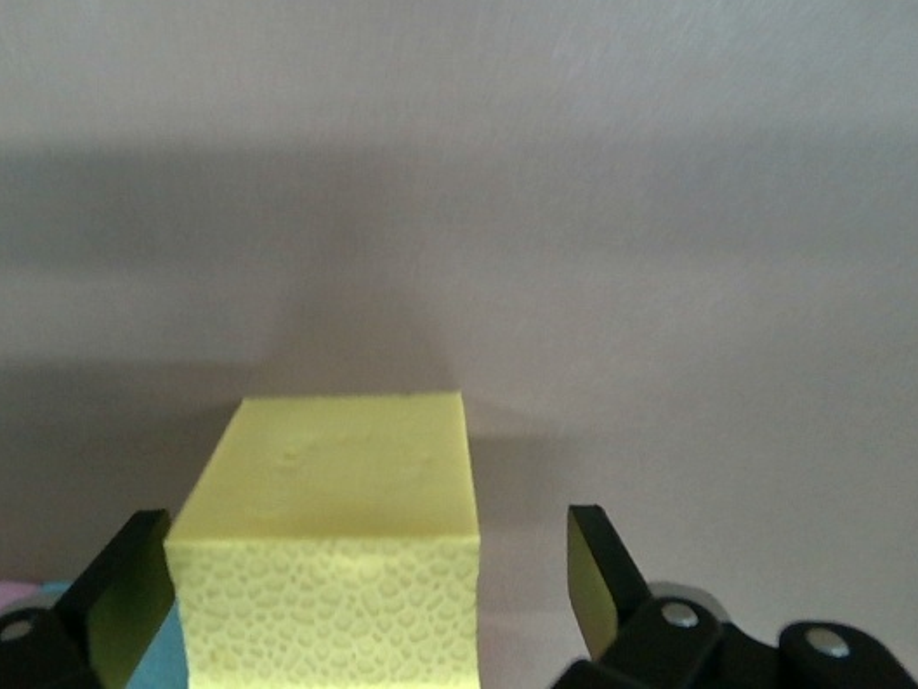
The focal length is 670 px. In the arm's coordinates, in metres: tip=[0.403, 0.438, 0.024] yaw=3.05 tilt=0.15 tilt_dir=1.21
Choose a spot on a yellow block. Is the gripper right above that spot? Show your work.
Yellow block: at (334, 535)
Going straight down, the gripper lands at: (371, 519)
Offset right in the image ≈ -0.002 m
Offset up in the image ≈ 0.024 m, after correcting for the viewing angle (in raw pixels, the point is below the landing spot)
Image right, in the arm's axes = (cos(yaw), sin(yaw)) = (cos(3.05), sin(3.05)) = (-0.996, 0.091)
Image up, in the arm's axes = (-sin(yaw), cos(yaw)) = (-0.091, -0.996)
Move = offset right * image right + offset up * image up = -0.002 * (-0.996, 0.091) + 0.024 * (-0.091, -0.996) = (0.000, -0.024) m
Goal = tip + move = (0.403, 0.438) + (0.000, -0.024) = (0.403, 0.414) m
Distance to move = sqrt(0.000^2 + (-0.024)^2) = 0.024 m
Lined up (within 0.02 m)? 0.024 >= 0.02, so no
